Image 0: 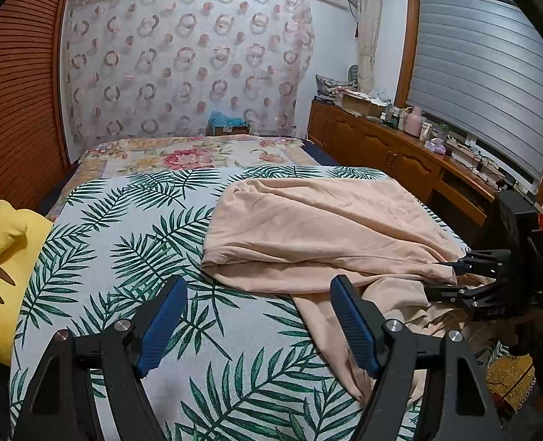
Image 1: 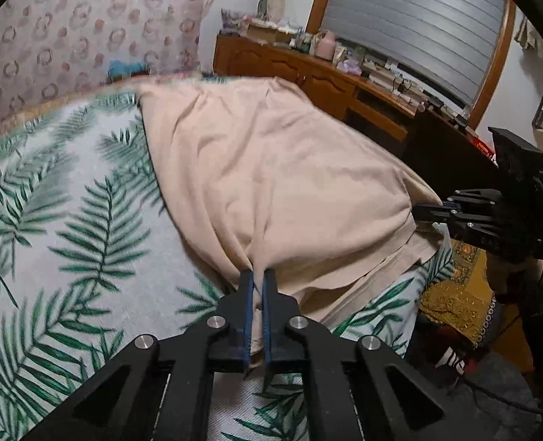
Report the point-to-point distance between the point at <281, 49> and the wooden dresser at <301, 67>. 0.8 feet
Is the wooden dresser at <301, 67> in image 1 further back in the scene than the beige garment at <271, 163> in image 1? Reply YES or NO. YES
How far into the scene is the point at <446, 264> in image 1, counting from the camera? 0.9 feet
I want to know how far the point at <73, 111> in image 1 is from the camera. 0.7 feet
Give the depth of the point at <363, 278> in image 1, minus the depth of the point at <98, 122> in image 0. -4.1 feet
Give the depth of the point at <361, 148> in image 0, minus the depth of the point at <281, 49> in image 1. 1.1 feet
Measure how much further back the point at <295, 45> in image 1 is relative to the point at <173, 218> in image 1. 4.1 feet
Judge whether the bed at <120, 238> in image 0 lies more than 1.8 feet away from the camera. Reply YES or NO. NO
